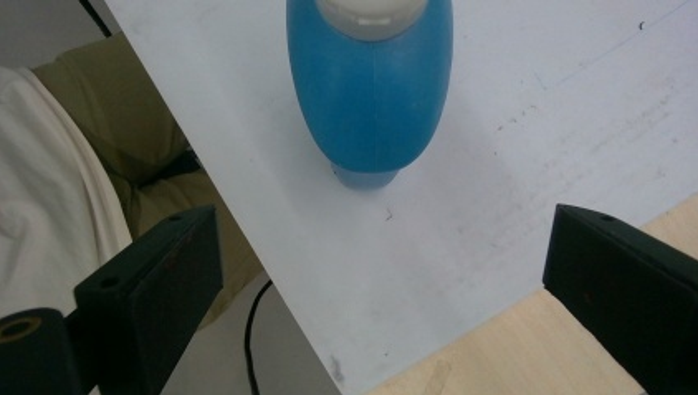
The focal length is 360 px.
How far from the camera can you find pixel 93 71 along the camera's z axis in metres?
0.39

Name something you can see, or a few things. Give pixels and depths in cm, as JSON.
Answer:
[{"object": "blue bottle", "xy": [371, 91], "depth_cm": 10.5}]

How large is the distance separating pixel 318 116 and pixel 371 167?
0.085 feet

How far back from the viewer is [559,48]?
0.27m

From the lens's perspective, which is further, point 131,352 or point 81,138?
point 81,138

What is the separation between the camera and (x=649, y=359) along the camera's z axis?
68 mm

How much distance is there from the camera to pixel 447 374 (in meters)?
0.27

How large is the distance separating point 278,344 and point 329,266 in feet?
2.44

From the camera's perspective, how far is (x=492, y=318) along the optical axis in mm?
269

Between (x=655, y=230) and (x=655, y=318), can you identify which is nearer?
(x=655, y=318)

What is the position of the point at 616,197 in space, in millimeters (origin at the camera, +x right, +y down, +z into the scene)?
(198, 0, 264)

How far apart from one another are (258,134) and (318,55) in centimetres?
18.1

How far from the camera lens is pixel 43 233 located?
0.32 m

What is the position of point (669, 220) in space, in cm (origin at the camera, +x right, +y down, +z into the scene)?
(23.7, 1.7, 26.5)

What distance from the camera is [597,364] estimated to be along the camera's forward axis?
0.878 ft

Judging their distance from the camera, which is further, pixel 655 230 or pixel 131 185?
pixel 131 185

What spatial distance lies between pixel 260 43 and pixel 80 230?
0.823 feet

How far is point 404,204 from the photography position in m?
0.27
